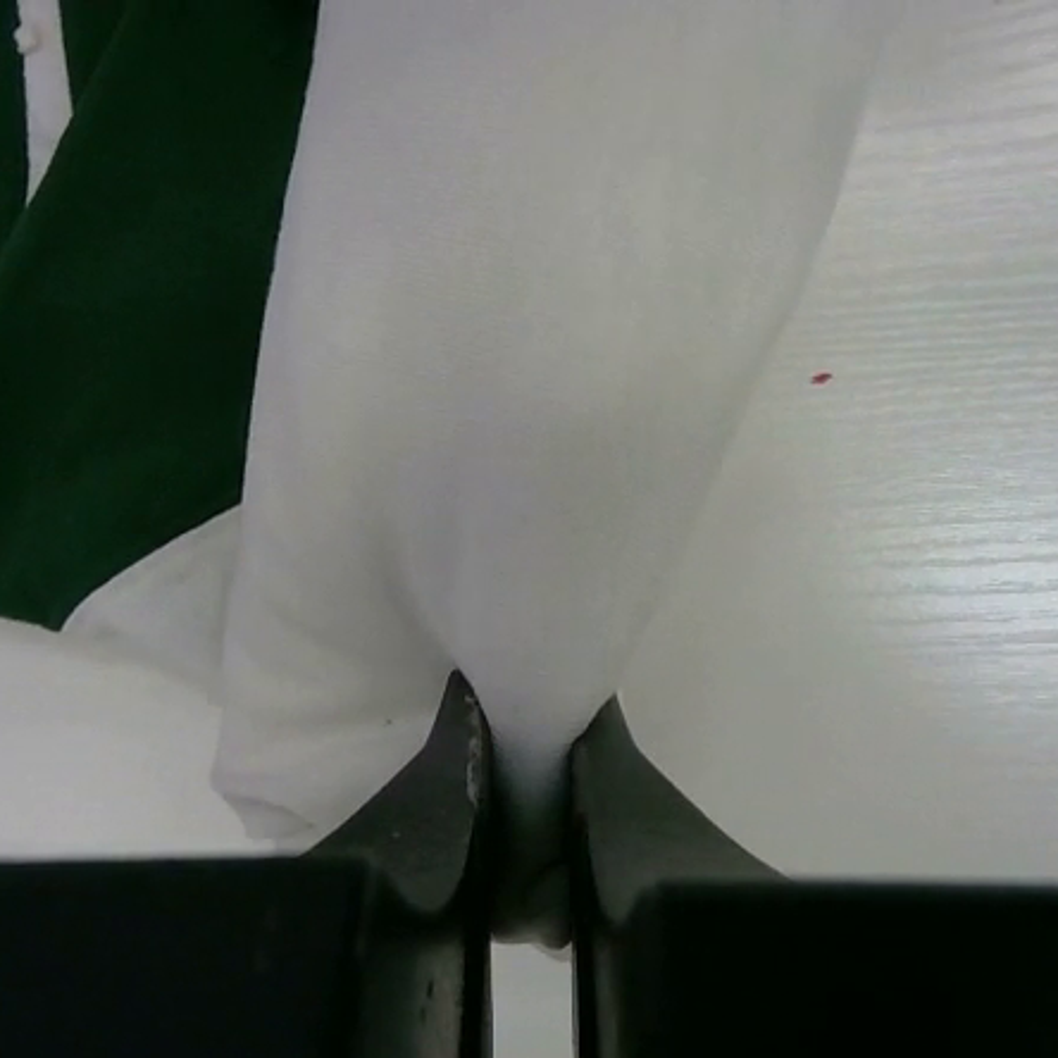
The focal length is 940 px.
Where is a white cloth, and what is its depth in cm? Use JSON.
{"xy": [561, 203], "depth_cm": 15.3}
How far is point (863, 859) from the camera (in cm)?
21.1
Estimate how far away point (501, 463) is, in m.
0.15
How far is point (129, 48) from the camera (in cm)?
19.2
